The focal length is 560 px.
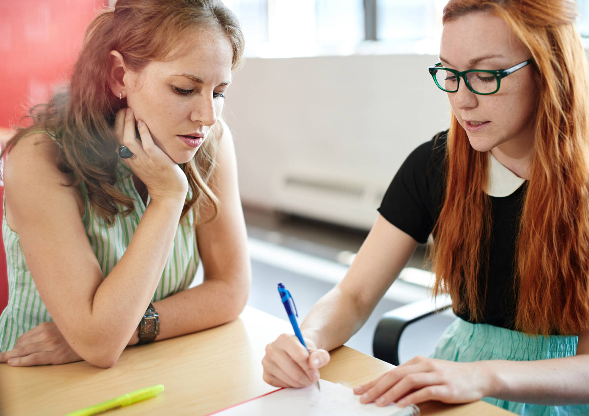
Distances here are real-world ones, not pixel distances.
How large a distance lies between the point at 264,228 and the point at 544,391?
340 cm

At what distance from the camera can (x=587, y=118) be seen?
42.2 inches

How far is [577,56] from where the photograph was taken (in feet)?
3.42

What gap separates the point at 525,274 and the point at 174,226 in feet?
2.30

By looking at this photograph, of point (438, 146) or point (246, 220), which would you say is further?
point (246, 220)

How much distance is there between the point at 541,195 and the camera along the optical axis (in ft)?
3.57

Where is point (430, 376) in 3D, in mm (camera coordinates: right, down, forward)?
(198, 245, 819)

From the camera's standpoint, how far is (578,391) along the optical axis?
3.12ft

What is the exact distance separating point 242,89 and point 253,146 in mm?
466

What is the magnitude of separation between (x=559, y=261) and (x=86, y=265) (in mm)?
885

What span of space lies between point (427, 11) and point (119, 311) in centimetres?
313

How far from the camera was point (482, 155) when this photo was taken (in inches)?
47.8

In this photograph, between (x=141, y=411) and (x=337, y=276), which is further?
(x=337, y=276)

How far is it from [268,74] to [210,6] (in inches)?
128

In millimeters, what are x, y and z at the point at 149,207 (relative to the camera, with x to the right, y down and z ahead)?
(-282, -2, 1094)

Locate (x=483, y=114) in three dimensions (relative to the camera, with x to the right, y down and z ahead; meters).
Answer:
(0.35, -0.17, 1.04)

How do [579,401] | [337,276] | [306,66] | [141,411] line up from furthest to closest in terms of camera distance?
[306,66]
[337,276]
[579,401]
[141,411]

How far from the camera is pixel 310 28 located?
171 inches

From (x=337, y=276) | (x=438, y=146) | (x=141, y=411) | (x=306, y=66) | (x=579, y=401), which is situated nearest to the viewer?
(x=141, y=411)

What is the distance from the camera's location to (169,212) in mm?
1087

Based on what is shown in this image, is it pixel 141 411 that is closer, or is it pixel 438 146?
pixel 141 411

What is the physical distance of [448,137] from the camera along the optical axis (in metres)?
1.27

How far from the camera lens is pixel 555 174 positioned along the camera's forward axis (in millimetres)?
1074
